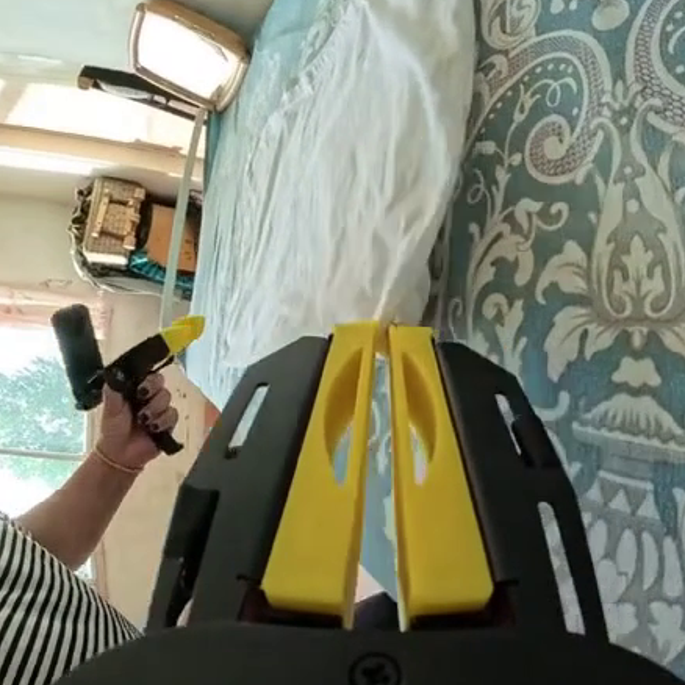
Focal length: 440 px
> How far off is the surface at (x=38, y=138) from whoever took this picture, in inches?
That's 86.3in.
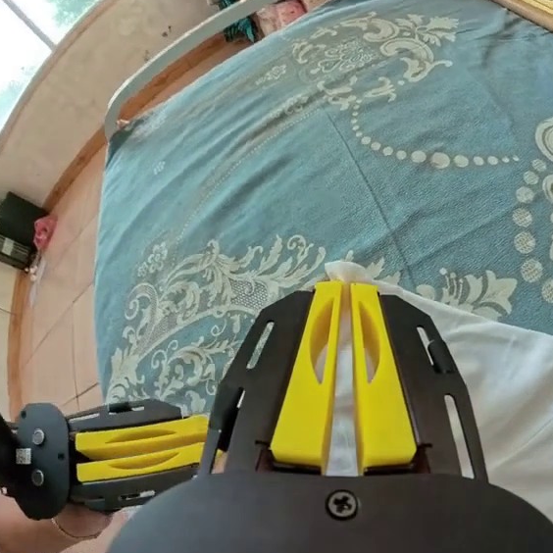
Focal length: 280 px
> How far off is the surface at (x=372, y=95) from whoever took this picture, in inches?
That's 12.5in.
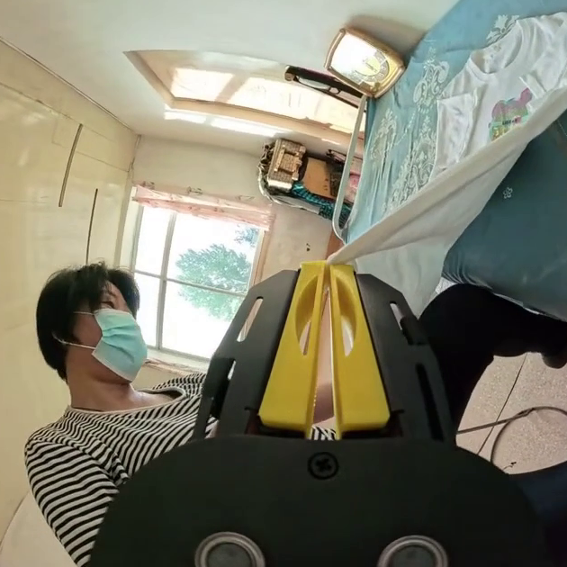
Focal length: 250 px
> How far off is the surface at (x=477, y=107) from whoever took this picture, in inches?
That's 17.5in.
